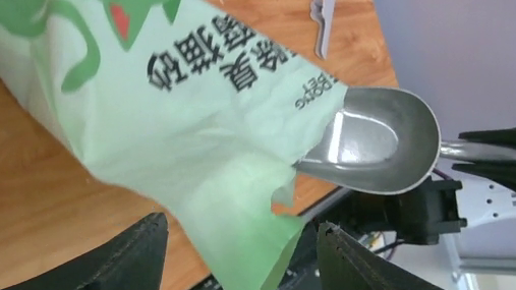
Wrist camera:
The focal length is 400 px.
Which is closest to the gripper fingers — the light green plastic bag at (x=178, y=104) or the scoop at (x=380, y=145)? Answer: The light green plastic bag
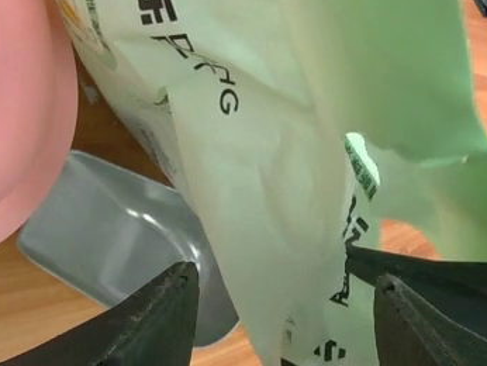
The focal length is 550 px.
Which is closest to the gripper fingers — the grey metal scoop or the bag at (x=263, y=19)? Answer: The bag
